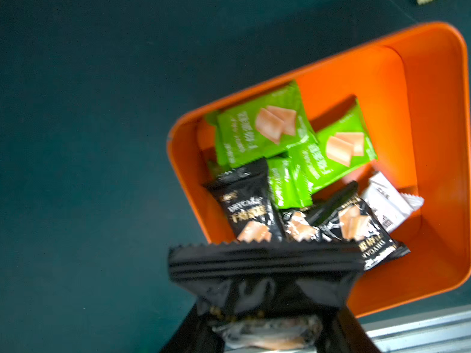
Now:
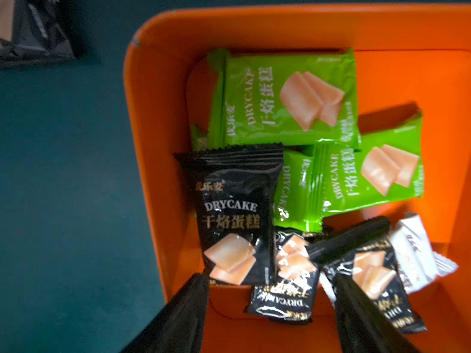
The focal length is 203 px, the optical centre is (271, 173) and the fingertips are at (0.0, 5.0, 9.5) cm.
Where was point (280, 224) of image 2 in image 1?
[282, 207]
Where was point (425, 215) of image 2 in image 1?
[389, 169]
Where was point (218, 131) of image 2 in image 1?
[224, 162]
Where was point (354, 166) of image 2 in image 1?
[321, 153]
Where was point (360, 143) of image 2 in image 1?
[316, 139]
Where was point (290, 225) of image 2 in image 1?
[290, 206]
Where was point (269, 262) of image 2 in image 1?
[280, 233]
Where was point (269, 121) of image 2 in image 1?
[253, 145]
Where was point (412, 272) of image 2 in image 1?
[390, 213]
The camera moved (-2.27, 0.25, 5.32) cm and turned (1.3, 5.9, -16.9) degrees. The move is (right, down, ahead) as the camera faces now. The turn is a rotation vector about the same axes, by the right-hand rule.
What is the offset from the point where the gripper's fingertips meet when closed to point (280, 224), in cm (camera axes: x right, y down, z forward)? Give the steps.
Same point in image 1: (282, 207)
Lens distortion: small
With the camera's turn undone = (282, 207) rotated by (-1.3, -5.9, 16.9) degrees = (250, 210)
Disparity in x = 250 - 280 = -30 px
Pixels from centre = 250 - 271 = -21 px
Depth = (focal length * move right - pixels from centre * move ahead) / disparity = (203 * (-2.27) - (-21) * 5.32) / (-30) = (-460.81 - (-111.72)) / (-30) = -349.09 / (-30) = 11.6 cm
Right of the camera = (x - centre x) * depth / focal length = (280 - 271) * 11.6 / 203 = 0.5 cm
Down from the camera = (y - centre y) * depth / focal length = (224 - 173) * 11.6 / 203 = 2.9 cm
From the fingertips = (right, down, depth) - fingertips = (0.5, 2.9, 11.6) - (0.0, 5.0, 9.5) = (0.5, -2.1, 2.1) cm
Would the fingertips close on that exact spot? no
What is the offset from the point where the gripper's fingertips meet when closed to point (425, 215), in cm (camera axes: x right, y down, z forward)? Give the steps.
Same point in image 1: (389, 169)
Lens distortion: small
With the camera's turn undone = (389, 169) rotated by (-1.3, -5.9, 16.9) degrees = (359, 203)
Disparity in x = 359 - 425 = -66 px
Pixels from centre = 359 - 271 = 88 px
Depth = (focal length * move right - pixels from centre * move ahead) / disparity = (203 * (-2.27) - 88 * 5.32) / (-66) = (-460.81 - 468.16) / (-66) = -928.97 / (-66) = 14.1 cm
Right of the camera ~ 10.8 cm
Down from the camera ~ 2.8 cm
From the fingertips = (right, down, depth) - fingertips = (10.8, 2.8, 14.1) - (0.0, 5.0, 9.5) = (10.8, -2.2, 4.6) cm
Would the fingertips close on that exact spot? no
